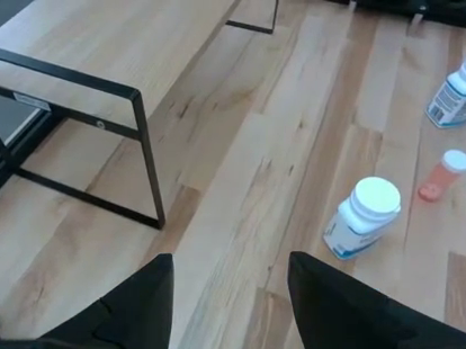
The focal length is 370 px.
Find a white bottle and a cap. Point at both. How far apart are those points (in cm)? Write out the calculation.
White bottle: pixel (369, 208), depth ≈ 31.1 cm
Cap: pixel (455, 161), depth ≈ 36.5 cm
Difference in the image plane ≈ 12.2 cm
Depth difference = 36.5 − 31.1 = 5.4 cm
Distance = √(difference in the image plane² + depth difference²) = √(12.2² + 5.4²) = 13.3 cm
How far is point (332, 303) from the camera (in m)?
0.077
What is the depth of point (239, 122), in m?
0.486
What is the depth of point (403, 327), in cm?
6.2
